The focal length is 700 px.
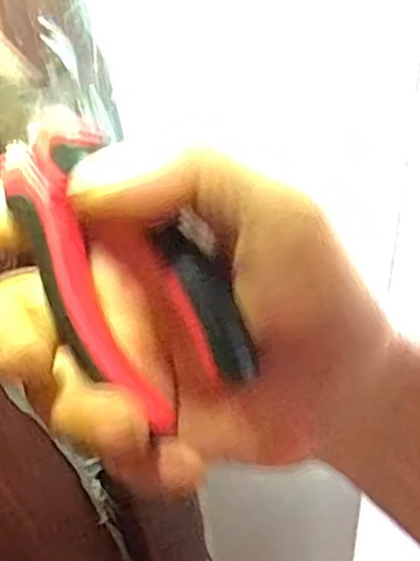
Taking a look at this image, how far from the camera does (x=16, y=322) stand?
20.0 cm

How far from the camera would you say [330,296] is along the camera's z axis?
185 mm

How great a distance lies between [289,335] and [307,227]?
0.031m

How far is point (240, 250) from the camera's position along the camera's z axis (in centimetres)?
18.2

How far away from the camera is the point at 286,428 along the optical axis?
215 millimetres

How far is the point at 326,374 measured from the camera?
0.657 feet

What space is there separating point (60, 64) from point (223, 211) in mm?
147

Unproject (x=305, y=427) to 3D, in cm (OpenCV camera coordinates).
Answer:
(3.0, 4.6, 21.4)

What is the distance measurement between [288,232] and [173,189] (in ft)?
0.101

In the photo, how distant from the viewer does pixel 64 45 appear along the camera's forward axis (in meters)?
0.289

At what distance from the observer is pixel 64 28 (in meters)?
0.287

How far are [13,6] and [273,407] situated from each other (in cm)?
17.1

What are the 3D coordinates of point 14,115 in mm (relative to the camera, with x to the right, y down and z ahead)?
(-57, -48, 211)

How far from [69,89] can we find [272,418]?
0.166 metres

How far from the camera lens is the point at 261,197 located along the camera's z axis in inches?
6.95

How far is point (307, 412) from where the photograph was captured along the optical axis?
8.27 inches

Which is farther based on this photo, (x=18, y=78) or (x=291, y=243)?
(x=18, y=78)

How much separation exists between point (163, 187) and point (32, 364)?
61mm

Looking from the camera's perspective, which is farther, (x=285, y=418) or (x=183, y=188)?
(x=285, y=418)

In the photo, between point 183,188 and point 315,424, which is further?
point 315,424

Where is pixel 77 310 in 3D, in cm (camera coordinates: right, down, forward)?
(-3.9, 0.9, 20.9)
